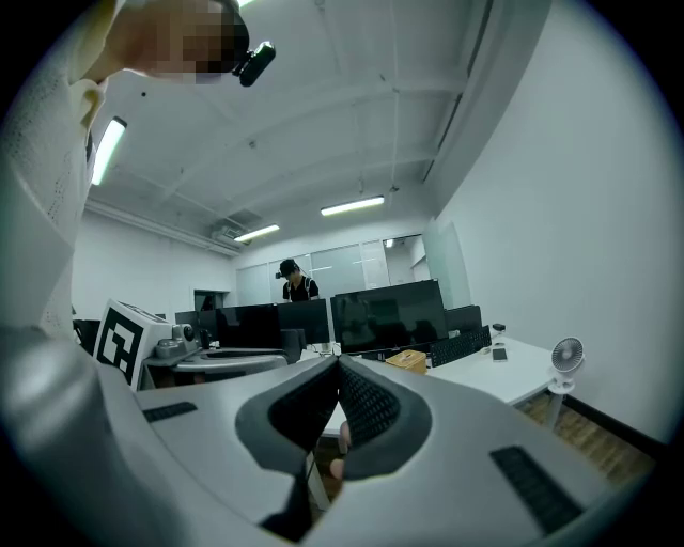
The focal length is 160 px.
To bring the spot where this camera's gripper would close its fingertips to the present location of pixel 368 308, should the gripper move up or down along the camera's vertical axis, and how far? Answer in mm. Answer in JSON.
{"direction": "down", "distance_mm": 124}

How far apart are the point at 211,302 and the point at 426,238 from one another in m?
5.490

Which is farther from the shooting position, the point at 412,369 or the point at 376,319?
the point at 376,319

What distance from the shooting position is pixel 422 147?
238.4cm

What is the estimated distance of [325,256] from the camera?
11.912ft

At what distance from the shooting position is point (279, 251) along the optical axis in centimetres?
385.7

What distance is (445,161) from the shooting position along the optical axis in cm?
221.1

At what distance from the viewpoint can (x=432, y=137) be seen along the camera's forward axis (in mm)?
2124

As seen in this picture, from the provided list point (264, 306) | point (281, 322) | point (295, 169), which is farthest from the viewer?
point (295, 169)

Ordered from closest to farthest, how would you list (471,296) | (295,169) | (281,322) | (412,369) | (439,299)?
(412,369) → (439,299) → (281,322) → (471,296) → (295,169)

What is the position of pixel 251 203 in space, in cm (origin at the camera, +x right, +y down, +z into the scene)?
(-189.3, -156.8, 300.5)

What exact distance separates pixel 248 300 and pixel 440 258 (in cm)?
455.2

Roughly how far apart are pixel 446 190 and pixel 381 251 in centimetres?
177.0

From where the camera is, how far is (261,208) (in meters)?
3.486

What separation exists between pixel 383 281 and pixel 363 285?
16.49 inches

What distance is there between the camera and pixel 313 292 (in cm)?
185.3

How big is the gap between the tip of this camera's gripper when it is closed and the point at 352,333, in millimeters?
821

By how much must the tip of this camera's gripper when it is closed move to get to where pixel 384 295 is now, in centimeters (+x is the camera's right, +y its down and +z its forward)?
(25.5, 5.2, 79.0)

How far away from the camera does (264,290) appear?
3833 millimetres

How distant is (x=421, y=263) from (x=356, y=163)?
2.485 metres

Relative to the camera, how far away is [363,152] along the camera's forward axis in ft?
8.220

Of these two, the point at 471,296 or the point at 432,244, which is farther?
the point at 432,244

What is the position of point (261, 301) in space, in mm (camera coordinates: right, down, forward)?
(-2003, 624, 3808)

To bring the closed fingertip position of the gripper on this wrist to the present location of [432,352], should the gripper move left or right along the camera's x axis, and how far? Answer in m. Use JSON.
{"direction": "right", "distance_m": 0.480}

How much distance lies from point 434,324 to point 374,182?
3412 millimetres

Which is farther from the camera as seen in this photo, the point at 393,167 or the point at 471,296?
the point at 393,167

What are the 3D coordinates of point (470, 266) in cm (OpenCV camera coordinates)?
(192.8, -15.7, 201.1)
